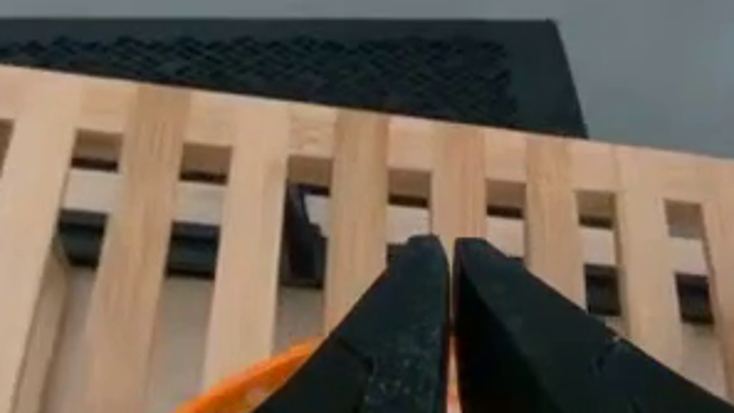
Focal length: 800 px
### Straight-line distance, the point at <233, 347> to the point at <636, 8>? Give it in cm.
I get 144.1 cm.

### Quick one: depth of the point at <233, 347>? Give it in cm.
Roughly 19.8 cm.

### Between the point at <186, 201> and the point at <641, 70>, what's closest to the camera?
The point at <186, 201>.

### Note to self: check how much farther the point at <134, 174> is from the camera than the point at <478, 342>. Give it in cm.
Looks like 12.1 cm.

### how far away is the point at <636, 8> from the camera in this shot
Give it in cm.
Close to 147.1 cm.

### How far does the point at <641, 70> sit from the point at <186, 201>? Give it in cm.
approx 133.1 cm

